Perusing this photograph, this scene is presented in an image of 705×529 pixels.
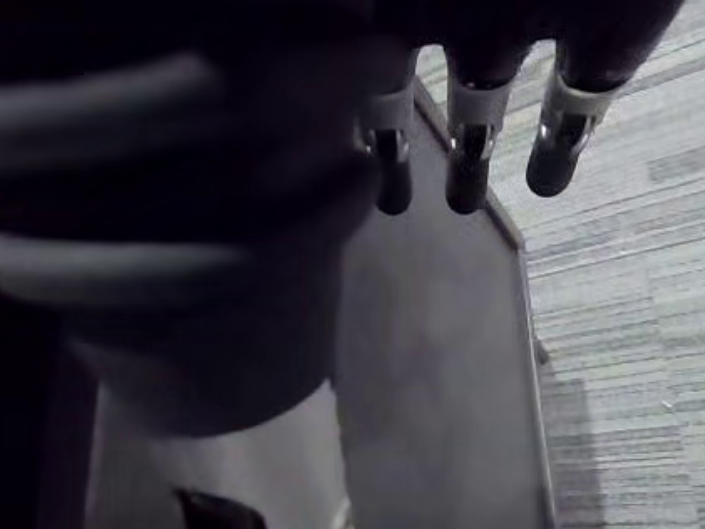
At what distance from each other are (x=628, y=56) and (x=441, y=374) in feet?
0.619

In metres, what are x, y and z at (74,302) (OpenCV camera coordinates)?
(-0.028, 0.004, 0.053)

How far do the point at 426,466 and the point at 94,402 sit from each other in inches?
6.05

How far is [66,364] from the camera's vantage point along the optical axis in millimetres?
89

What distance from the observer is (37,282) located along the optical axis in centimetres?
5.2

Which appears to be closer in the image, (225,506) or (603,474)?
(225,506)

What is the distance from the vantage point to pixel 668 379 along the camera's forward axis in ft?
1.816

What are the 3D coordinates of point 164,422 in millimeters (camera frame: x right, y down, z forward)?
(-23, 20, 62)

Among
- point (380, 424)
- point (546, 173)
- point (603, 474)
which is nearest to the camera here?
point (546, 173)

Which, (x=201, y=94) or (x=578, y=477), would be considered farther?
(x=578, y=477)

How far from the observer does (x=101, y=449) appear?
0.294ft

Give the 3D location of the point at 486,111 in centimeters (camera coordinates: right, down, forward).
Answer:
(3.3, -3.7, 12.8)

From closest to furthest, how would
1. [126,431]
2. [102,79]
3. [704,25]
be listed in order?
[102,79], [126,431], [704,25]

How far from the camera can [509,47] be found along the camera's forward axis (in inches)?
2.70

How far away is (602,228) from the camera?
669mm

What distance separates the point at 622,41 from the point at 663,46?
2.643 ft

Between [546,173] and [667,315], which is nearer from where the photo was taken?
[546,173]

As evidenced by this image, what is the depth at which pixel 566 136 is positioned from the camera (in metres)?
0.131

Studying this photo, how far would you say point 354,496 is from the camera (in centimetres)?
16.8

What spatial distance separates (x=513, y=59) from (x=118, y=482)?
9.5 cm

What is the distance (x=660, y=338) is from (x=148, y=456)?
0.633m

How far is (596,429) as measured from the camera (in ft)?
1.891
